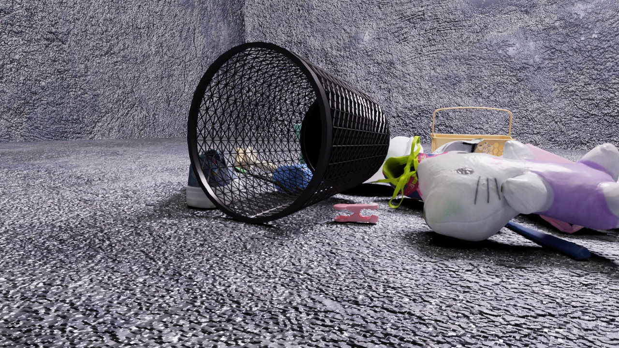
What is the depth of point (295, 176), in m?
0.79
